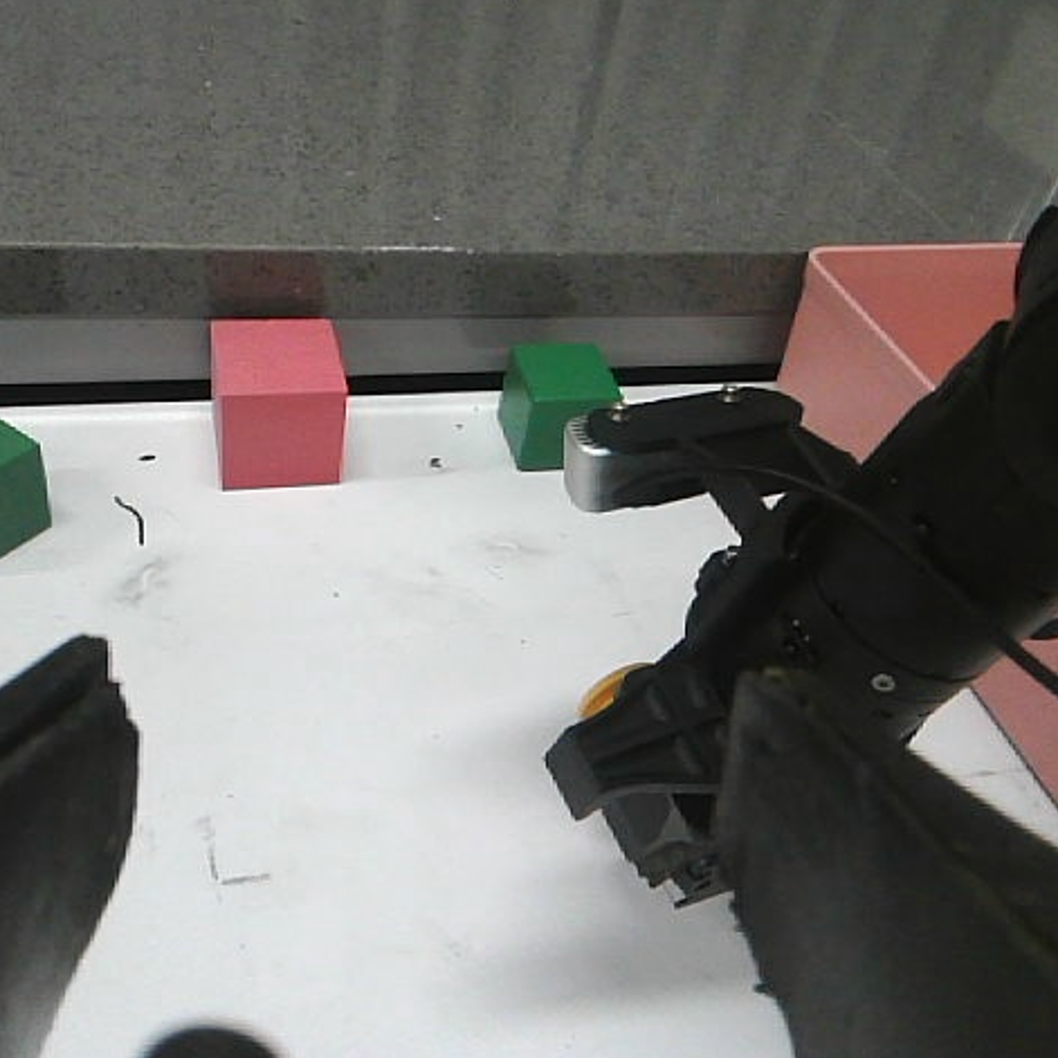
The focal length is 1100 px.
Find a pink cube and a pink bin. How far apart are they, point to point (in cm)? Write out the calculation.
Pink cube: pixel (277, 369), depth: about 52.1 cm
Pink bin: pixel (861, 293), depth: about 61.2 cm
Difference in the image plane: about 31.3 cm
Depth difference = 61.2 - 52.1 = 9.1 cm
Straight-line distance = sqrt(difference in the image plane^2 + depth difference^2) = sqrt(31.3^2 + 9.1^2) = 32.6 cm
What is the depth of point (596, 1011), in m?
0.374
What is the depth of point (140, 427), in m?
0.568
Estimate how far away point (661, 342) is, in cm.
63.4
